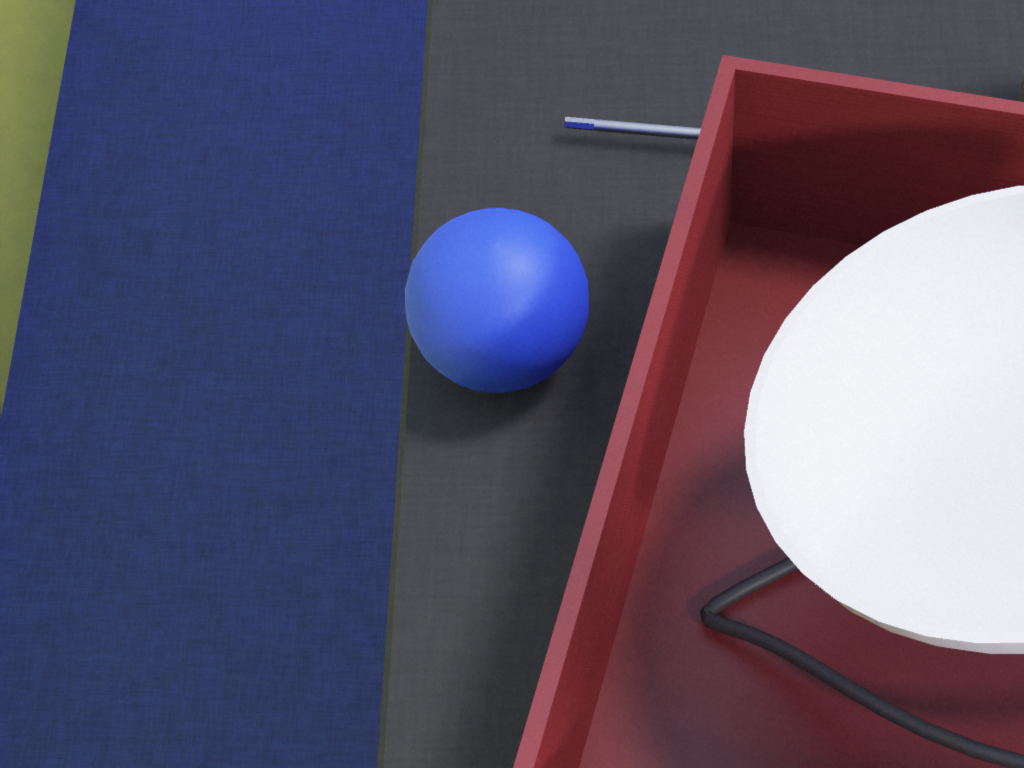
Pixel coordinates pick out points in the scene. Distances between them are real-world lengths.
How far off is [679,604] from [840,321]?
96 millimetres

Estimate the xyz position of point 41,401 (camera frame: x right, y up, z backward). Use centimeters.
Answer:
(-31.1, -1.2, -172.5)

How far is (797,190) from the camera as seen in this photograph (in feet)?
2.724

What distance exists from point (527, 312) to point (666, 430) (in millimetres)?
56

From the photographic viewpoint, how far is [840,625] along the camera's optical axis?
75.8 cm

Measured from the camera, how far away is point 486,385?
794 millimetres

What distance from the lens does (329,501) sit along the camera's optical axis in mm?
1667

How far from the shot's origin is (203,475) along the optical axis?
168.3 centimetres

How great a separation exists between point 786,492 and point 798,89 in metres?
0.145

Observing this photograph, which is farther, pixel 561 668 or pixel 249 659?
pixel 249 659

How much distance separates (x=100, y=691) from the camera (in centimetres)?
159.0

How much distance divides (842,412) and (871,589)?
6.3 cm

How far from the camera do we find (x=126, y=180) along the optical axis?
183.9 centimetres

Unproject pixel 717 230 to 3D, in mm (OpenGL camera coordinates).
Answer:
(65, 48, -822)

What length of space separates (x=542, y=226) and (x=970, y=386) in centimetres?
14.0

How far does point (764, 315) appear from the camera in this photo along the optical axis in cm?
82.8

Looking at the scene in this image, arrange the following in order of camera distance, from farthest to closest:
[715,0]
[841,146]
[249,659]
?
[249,659] > [715,0] > [841,146]

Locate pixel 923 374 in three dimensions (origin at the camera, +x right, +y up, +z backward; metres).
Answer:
(0.117, 0.003, -0.745)

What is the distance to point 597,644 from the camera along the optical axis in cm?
72.6

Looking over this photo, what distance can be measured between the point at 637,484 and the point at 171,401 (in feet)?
3.305

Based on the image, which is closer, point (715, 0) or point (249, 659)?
point (715, 0)

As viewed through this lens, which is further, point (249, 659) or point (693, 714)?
point (249, 659)

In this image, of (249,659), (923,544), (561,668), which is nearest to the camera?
(561,668)
